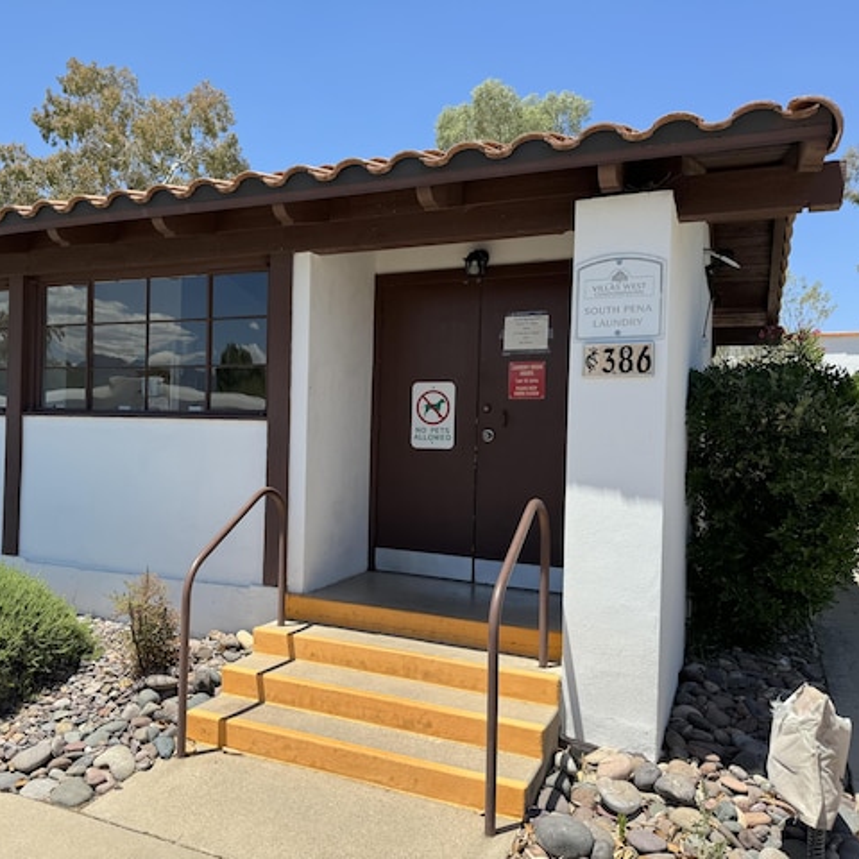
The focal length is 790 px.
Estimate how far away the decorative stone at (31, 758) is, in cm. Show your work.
Endpoints: (8, 767), (54, 745)
Physical size: about 26.2 cm
Apparent size = sqrt((54 - 8)^2 + (767 - 745)^2) = 51 px
Distance = focal length * physical size / apparent size = 790 * 26.2 / 51 = 405.8 cm
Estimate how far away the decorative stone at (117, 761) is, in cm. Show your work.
Endpoints: (100, 753), (133, 773)
Physical size: about 19.6 cm
Apparent size = sqrt((133 - 100)^2 + (773 - 753)^2) = 39 px
Distance = focal length * physical size / apparent size = 790 * 19.6 / 39 = 397.0 cm
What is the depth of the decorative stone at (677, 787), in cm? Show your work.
Endpoints: (653, 789), (697, 789)
Physical size: about 19.6 cm
Apparent size = 697 - 653 = 44 px
Distance = focal length * physical size / apparent size = 790 * 19.6 / 44 = 351.9 cm
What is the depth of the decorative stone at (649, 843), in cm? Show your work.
Endpoints: (627, 841), (666, 841)
Physical size: about 16.0 cm
Apparent size = 666 - 627 = 39 px
Distance = focal length * physical size / apparent size = 790 * 16.0 / 39 = 324.1 cm
